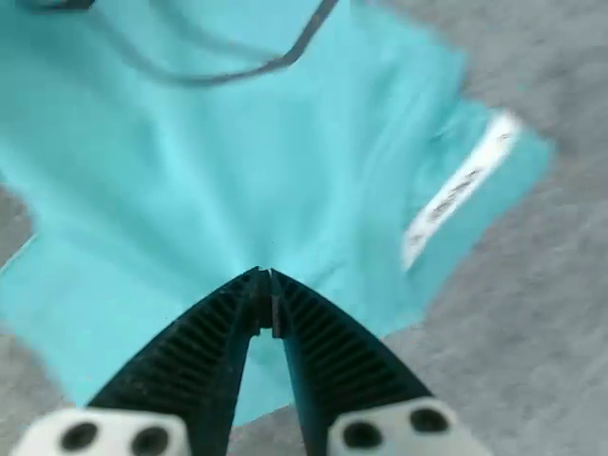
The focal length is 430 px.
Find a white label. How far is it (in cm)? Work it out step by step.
Location: (455, 195)
Edges: (404, 261), (515, 116)
Size in pixels = √((515 - 404)² + (261 - 116)²) = 183 px
Real size ≈ 8.0 cm
Depth = focal length · real size / size in pixels = 430 · 8.0 / 183 = 18.8 cm
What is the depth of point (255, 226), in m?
0.190
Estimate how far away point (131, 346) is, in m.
0.202
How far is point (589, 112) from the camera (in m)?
0.192
